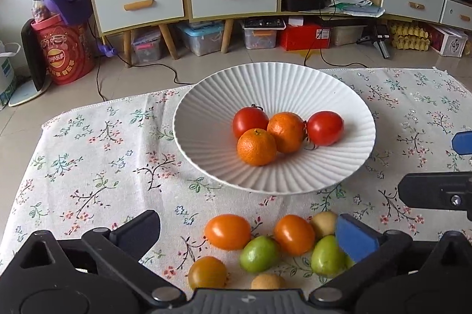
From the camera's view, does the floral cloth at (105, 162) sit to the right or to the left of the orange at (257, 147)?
Left.
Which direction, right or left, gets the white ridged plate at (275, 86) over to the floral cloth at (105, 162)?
Left.
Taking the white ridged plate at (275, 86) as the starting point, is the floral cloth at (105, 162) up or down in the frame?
Down.
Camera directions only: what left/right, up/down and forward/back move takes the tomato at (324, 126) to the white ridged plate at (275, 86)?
0.038 metres to the left; 0.058 metres up; 0.085 metres forward.
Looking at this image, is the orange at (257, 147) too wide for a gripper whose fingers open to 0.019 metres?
Yes.
